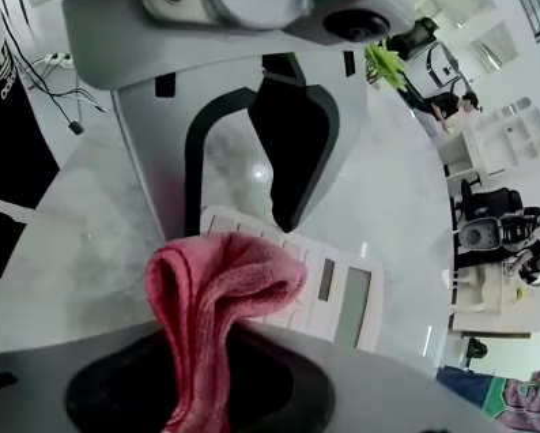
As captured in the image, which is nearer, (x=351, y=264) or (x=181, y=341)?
(x=181, y=341)

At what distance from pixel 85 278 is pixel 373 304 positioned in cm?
20.0

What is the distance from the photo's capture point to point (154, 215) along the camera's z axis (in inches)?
3.61

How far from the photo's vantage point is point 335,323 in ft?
0.465

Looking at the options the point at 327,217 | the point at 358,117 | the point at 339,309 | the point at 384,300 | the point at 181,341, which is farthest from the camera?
the point at 384,300

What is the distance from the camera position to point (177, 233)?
0.103 m

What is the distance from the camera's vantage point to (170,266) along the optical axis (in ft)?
0.210

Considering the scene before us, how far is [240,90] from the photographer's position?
0.076 meters

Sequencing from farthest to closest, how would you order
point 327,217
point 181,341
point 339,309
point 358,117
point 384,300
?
point 384,300, point 327,217, point 339,309, point 358,117, point 181,341

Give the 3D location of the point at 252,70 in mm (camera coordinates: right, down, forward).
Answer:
(-4, -59, 73)

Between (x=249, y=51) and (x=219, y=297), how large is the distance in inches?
3.60

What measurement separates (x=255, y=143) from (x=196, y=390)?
172mm

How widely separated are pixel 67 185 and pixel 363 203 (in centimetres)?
28.3

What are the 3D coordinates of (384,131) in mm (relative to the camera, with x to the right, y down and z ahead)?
(199, -139, 332)

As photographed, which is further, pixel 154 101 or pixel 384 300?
pixel 384 300

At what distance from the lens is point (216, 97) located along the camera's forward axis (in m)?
0.073

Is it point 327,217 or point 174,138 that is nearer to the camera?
point 174,138

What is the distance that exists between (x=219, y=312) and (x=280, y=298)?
0.079ft

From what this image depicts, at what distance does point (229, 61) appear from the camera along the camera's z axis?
0.217 ft

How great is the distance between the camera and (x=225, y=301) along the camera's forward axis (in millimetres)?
68

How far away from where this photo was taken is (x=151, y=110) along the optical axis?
2.44 inches

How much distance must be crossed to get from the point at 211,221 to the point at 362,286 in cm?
12.2

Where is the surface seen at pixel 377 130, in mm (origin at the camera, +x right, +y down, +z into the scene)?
(178, -135, 317)
